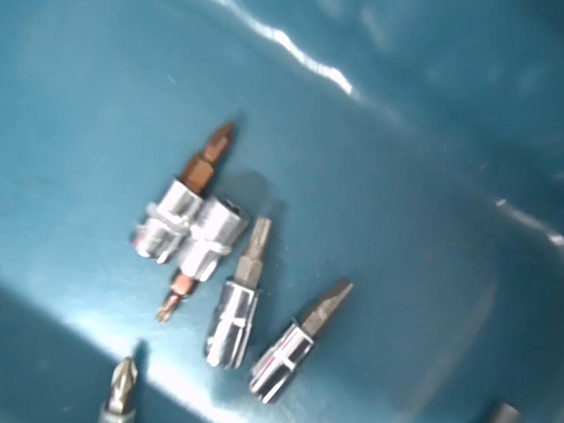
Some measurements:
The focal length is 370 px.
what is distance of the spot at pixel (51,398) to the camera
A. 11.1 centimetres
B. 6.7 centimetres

A.

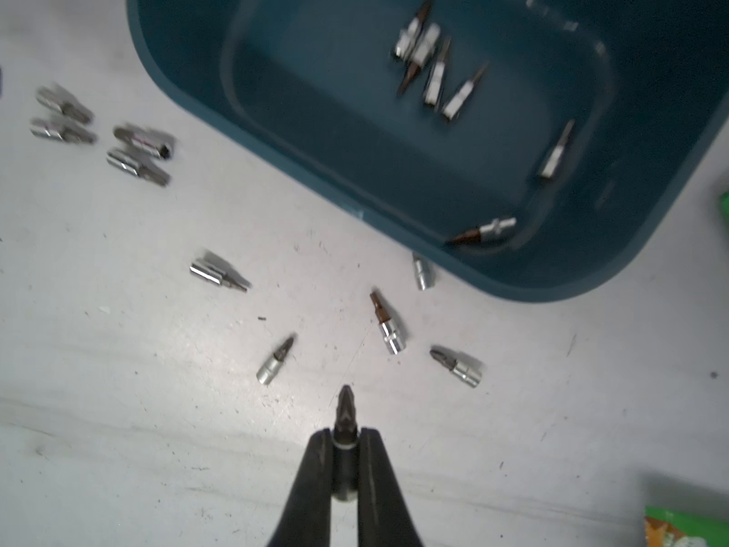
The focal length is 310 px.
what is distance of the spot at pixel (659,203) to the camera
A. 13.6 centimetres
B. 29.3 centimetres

A.

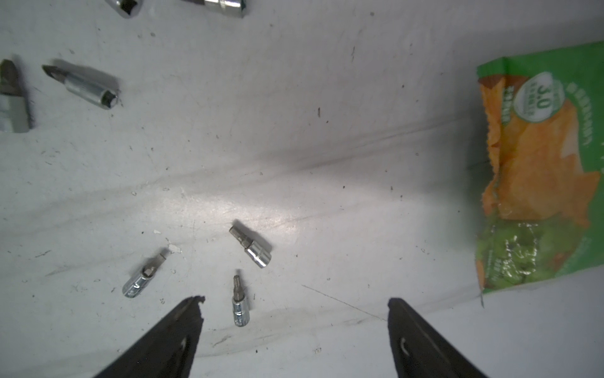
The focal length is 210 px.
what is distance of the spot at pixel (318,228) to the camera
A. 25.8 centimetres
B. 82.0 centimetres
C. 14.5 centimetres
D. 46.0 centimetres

C.

